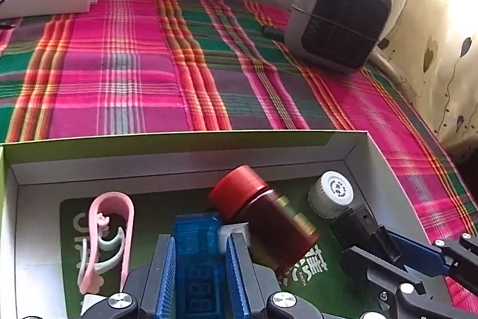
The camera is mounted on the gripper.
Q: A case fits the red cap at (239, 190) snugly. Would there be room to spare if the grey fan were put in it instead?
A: no
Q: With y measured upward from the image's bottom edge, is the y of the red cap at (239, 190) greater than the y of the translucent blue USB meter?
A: yes
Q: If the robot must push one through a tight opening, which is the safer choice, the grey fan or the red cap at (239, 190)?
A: the red cap
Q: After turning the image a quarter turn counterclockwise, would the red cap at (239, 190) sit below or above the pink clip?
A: above
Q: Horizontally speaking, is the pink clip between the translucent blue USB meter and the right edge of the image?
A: no
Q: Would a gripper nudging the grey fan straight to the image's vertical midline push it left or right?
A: left
